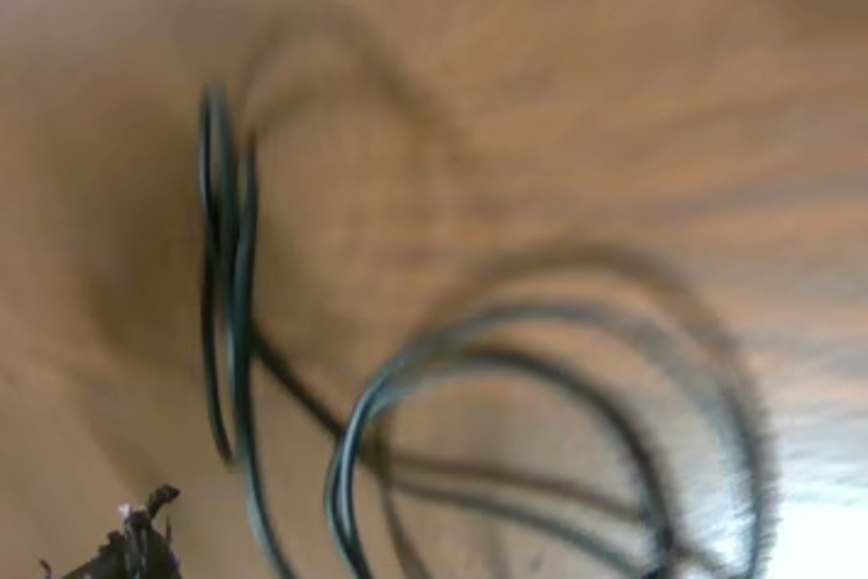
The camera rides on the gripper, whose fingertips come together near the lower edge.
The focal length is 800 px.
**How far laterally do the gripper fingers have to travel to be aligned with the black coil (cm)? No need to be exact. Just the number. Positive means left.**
3

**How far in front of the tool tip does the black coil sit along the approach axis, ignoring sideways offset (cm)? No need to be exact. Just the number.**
16

